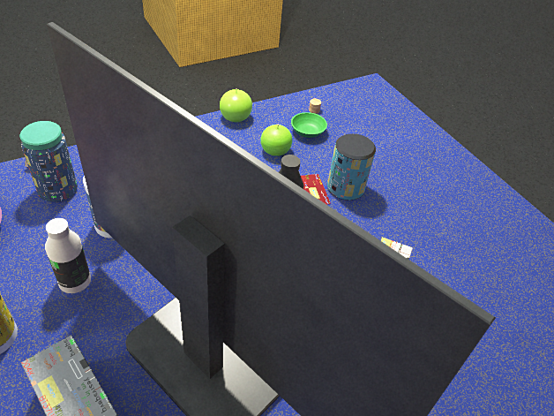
The monitor @ (258, 277) has a depth from the camera of 0.521 metres.
The bowl @ (309, 124) is more remote from the camera than the surface at (160, 246) by 0.480 metres.
Between the box @ (75, 403) and the surface at (74, 34), the more distant from the lens is the surface at (74, 34).
The range from the camera to the surface at (125, 266) is 0.843 metres.
